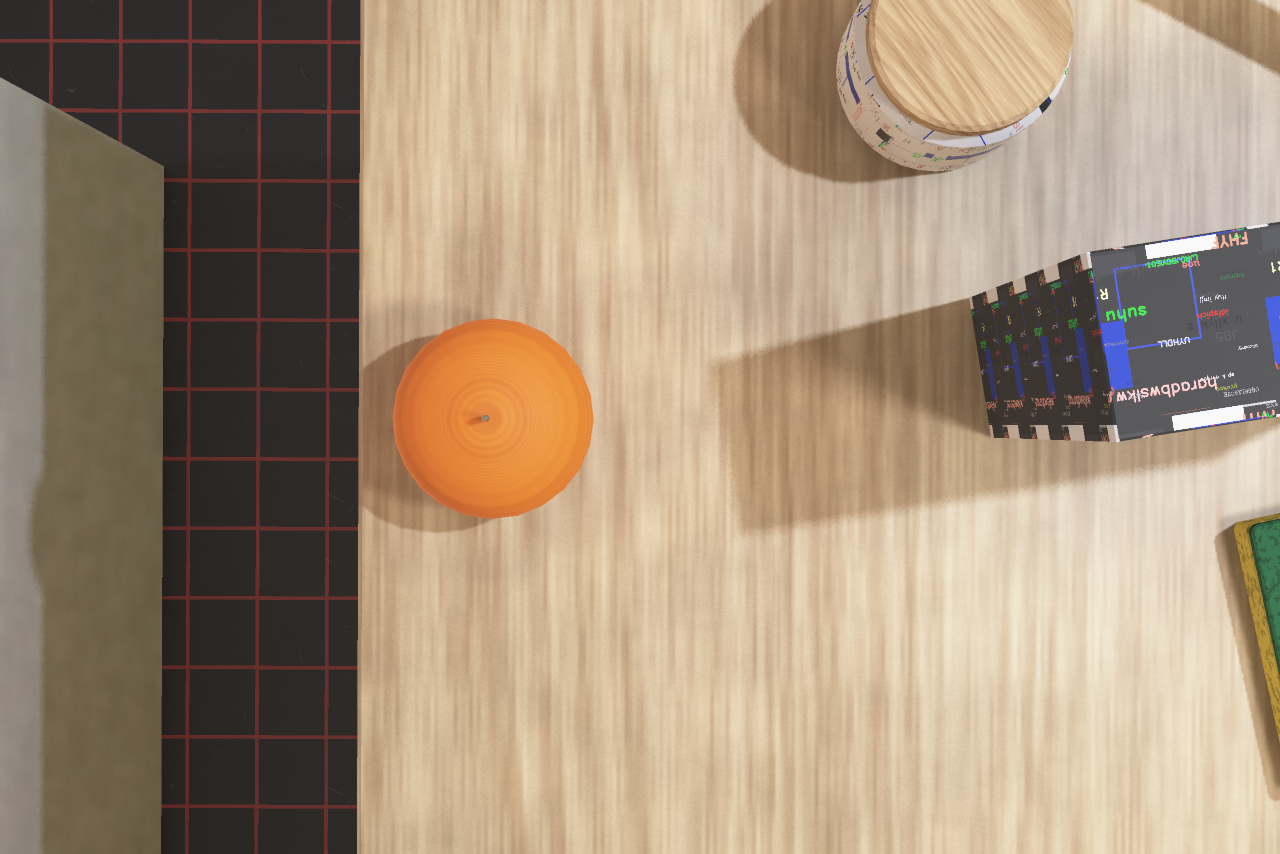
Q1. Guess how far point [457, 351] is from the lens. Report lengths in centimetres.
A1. Approximately 77.2 cm.

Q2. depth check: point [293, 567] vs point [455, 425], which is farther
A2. Point [293, 567] is farther.

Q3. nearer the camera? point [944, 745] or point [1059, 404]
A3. Point [1059, 404] is in front.

